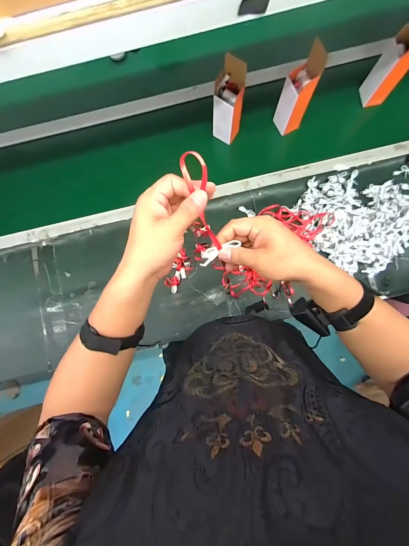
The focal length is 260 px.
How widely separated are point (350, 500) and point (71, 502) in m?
0.238

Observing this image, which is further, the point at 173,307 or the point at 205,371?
the point at 173,307

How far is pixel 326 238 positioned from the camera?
77.3 cm

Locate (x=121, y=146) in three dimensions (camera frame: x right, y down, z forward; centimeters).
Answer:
(-31.2, -47.5, 99.9)

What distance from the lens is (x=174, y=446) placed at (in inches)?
10.16

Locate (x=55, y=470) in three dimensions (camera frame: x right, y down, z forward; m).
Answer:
(-0.155, 0.205, 0.274)

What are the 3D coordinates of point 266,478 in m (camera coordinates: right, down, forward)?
(0.050, 0.164, 0.212)

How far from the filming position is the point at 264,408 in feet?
0.921

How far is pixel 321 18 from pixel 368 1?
5.05 inches

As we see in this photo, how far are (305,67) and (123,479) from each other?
898 mm

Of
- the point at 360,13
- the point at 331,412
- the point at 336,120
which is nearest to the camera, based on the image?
the point at 331,412

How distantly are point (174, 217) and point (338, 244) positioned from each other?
0.629 metres

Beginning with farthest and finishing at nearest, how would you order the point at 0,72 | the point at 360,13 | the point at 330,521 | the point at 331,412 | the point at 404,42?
the point at 360,13 → the point at 404,42 → the point at 0,72 → the point at 331,412 → the point at 330,521

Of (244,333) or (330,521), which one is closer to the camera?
(330,521)

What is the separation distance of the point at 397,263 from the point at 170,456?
32.17 inches

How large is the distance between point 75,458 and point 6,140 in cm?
119.1

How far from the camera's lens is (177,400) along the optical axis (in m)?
0.323

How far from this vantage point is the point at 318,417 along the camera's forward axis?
0.875 feet

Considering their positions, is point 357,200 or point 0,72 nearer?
point 0,72

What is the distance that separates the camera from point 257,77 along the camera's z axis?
2.659 ft

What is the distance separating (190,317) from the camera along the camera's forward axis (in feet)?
2.637

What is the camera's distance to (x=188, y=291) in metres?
0.811

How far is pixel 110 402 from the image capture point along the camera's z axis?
1.252ft
